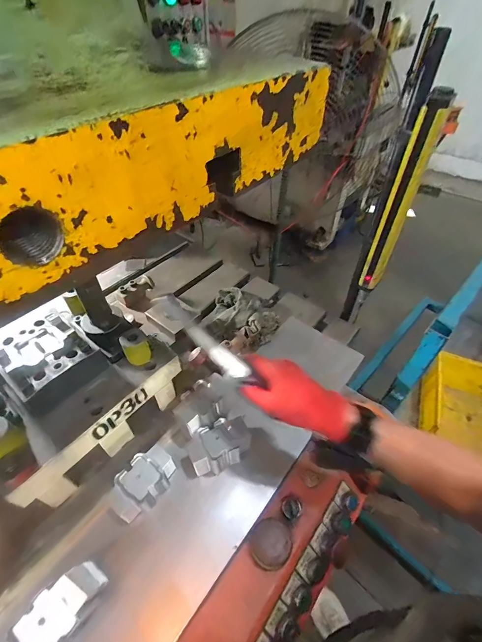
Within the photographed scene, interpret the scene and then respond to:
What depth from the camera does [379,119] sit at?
64.35 inches

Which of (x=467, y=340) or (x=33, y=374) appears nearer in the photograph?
(x=33, y=374)

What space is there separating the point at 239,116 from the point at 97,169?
0.122 metres

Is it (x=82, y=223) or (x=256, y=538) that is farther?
(x=256, y=538)

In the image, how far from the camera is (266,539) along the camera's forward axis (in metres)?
0.455

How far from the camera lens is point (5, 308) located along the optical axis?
167mm

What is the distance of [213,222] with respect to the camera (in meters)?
2.711

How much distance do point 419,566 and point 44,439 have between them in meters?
1.276

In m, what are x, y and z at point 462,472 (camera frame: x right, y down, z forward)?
(0.249, 0.170, 0.349)

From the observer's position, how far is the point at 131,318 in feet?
2.372

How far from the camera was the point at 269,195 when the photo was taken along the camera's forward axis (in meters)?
1.581

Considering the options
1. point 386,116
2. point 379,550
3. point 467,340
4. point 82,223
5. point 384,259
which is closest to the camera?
point 82,223

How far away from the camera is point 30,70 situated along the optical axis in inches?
7.02

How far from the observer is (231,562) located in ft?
1.439

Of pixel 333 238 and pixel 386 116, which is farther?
pixel 333 238

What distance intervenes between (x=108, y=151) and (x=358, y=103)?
2023mm

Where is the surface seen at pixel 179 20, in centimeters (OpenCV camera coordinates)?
(-13.7, -66.9, 69.1)

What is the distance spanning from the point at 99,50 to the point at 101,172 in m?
0.109

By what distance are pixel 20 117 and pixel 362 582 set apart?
56.63 inches

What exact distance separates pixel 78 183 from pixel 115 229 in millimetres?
35

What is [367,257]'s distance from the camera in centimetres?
65.7

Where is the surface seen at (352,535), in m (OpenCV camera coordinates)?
(0.401, 0.770, 1.113)

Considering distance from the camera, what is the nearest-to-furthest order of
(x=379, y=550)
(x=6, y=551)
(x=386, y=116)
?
(x=6, y=551) → (x=379, y=550) → (x=386, y=116)
